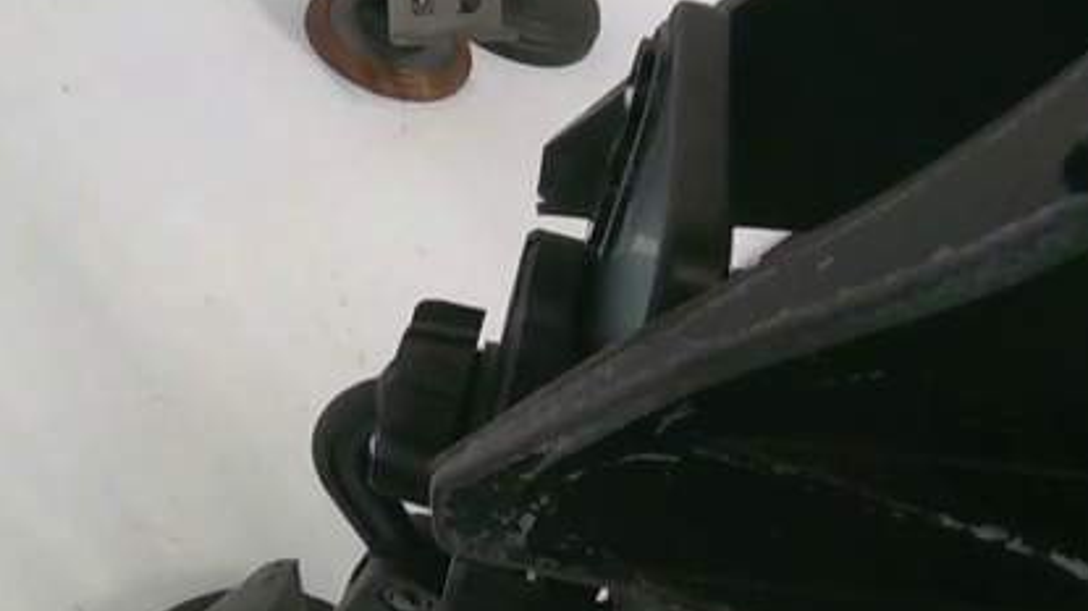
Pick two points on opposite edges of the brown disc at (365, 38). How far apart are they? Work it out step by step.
Actual span ~ 9.1 cm
Opposite edges: (307, 7), (459, 89)
Span in the image = sqrt((459 - 307)**2 + (89 - 7)**2) = 173 px
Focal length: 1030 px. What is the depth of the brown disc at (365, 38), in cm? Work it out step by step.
Distance from the camera = focal length * actual span / span in the image = 1030 * 9.1 / 173 = 54.2 cm
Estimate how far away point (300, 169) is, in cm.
48.5
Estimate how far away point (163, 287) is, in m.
0.42
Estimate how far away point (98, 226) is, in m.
0.42
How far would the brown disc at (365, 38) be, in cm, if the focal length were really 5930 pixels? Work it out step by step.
Distance from the camera = focal length * actual span / span in the image = 5930 * 9.1 / 173 = 311.9 cm
